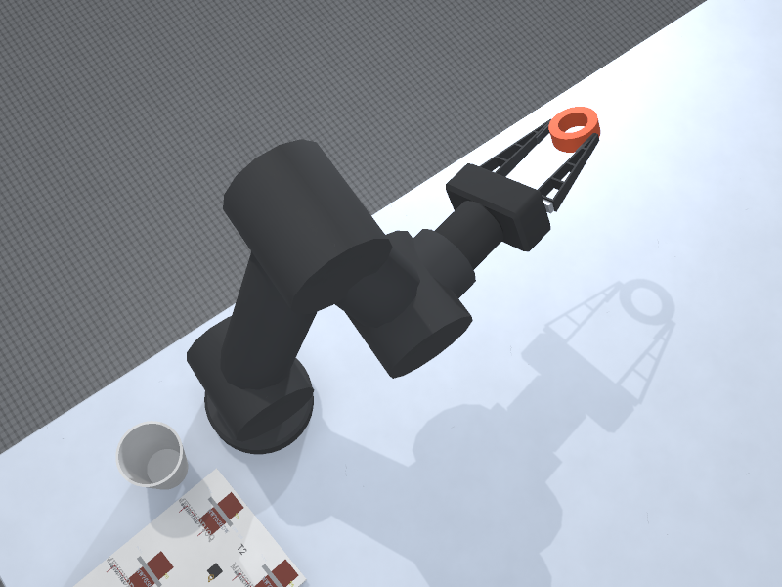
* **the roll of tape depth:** 92.7 centimeters
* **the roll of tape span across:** 5.0 centimeters
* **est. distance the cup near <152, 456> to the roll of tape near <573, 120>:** 62.6 centimeters
